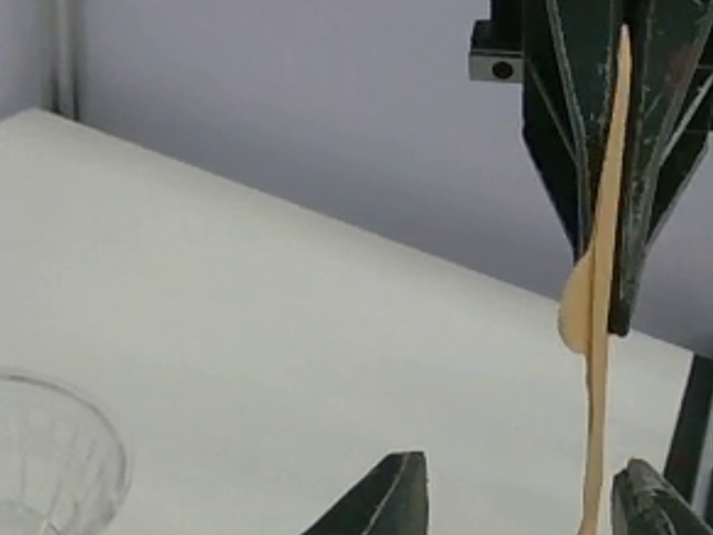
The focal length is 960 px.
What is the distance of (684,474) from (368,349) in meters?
0.273

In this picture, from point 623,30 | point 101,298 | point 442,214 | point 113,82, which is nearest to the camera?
point 623,30

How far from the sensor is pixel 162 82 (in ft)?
3.422

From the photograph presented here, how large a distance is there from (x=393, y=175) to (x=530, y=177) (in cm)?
14.1

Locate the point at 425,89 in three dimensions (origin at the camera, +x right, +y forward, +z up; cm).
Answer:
(6.7, 92.1, 16.6)

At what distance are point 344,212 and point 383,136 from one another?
0.097m

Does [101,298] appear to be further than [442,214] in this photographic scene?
No

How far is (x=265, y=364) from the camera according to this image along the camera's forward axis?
755 millimetres

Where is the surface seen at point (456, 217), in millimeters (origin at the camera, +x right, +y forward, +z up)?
(101, 962, 49)

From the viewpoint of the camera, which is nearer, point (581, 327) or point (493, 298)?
point (581, 327)

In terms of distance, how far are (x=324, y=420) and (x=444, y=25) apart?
38.9cm

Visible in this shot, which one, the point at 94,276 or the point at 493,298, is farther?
the point at 493,298

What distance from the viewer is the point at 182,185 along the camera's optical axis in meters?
0.967

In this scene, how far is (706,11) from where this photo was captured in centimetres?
20.8

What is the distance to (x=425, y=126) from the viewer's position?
93.7 centimetres

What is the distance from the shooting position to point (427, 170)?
955 millimetres

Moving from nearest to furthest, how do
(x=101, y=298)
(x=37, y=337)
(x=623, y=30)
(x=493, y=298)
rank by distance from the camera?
(x=623, y=30), (x=37, y=337), (x=101, y=298), (x=493, y=298)

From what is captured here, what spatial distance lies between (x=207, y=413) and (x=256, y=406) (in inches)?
1.39

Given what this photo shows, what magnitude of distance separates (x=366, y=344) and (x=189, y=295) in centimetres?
15.0

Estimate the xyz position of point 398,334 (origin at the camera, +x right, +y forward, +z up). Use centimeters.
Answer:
(3.6, 81.1, -5.7)

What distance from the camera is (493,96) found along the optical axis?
0.896 m

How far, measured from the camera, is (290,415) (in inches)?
27.85

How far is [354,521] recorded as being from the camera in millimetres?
112
